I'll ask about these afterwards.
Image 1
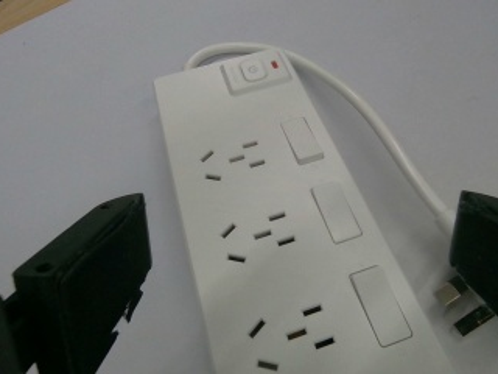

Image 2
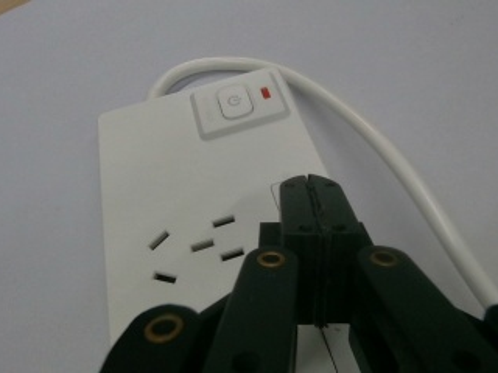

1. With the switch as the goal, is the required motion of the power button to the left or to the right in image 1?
right
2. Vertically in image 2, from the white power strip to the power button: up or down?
up
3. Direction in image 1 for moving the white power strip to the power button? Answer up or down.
up
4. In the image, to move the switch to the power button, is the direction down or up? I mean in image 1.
up
